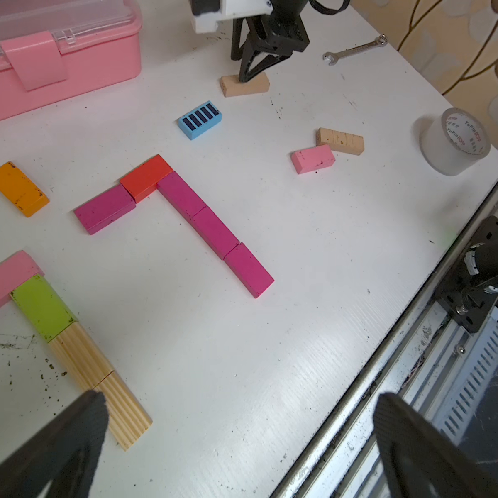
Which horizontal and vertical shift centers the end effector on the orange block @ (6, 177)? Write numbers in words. Two hundred fifty-four millimetres left, sixteen millimetres up.
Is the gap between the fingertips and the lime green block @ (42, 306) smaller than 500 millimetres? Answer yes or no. Yes.
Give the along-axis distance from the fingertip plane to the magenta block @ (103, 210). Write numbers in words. Two hundred thirty-four millimetres.
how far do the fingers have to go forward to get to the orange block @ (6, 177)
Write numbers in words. Two hundred thirty-eight millimetres.
